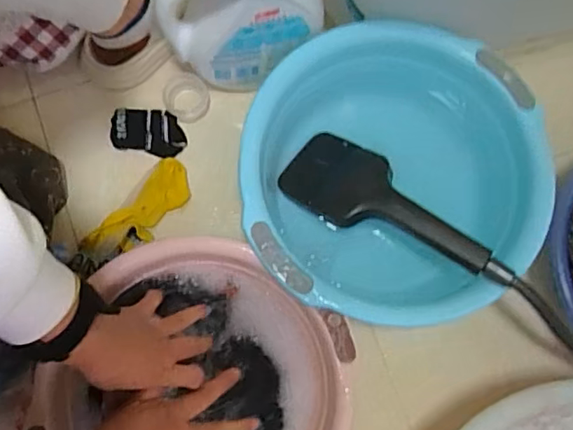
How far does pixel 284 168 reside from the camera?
0.644 m

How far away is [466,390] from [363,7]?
473 millimetres

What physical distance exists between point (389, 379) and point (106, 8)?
0.490 metres

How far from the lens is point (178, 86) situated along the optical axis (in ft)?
2.229

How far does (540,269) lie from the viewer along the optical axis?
560 millimetres

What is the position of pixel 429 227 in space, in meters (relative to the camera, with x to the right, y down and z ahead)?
(0.145, 0.012, 0.556)

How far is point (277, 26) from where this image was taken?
0.570m

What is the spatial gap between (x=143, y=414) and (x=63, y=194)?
0.284 m

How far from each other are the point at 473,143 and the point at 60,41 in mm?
489

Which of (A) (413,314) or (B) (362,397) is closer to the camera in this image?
(A) (413,314)

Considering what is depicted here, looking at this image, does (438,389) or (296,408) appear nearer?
(296,408)

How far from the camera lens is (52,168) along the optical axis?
24.72 inches

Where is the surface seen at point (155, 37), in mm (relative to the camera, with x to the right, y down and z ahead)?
(-155, -211, 652)

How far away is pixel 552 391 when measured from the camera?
0.503 meters

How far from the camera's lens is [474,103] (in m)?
0.598

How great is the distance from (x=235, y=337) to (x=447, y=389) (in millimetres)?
252

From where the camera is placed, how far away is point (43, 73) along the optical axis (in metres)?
0.675

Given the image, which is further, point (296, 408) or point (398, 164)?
point (398, 164)

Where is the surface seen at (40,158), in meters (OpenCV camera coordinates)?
(-0.284, -0.065, 0.635)

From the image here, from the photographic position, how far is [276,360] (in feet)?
1.866

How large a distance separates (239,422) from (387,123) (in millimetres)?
363
